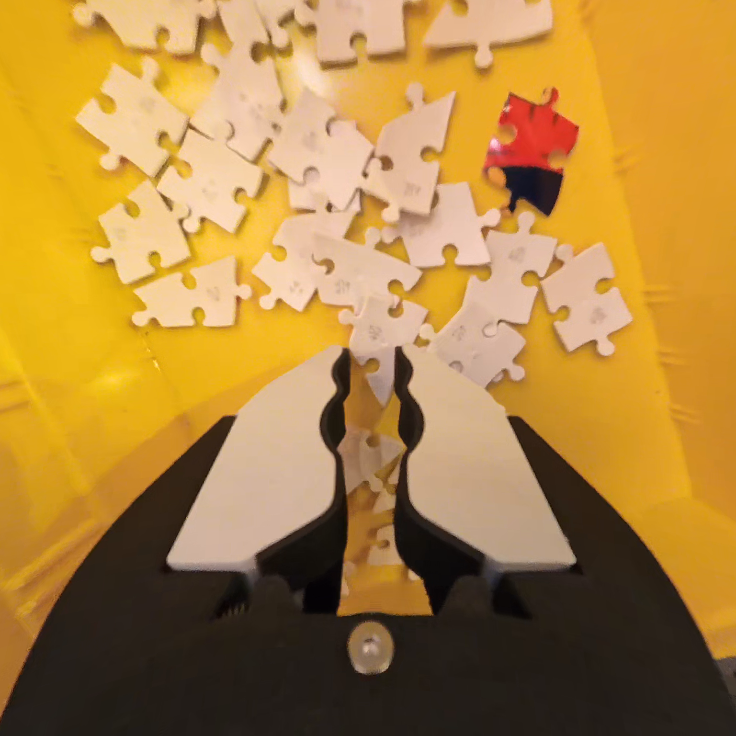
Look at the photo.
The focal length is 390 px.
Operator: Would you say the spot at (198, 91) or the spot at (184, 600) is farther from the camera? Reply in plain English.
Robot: The spot at (198, 91) is farther.
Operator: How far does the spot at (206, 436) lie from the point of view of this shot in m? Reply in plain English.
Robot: Roughly 0.088 m from the viewpoint.
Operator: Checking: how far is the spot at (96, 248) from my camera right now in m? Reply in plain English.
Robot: Around 0.143 m.
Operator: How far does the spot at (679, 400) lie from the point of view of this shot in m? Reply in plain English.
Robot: 0.141 m from the camera.
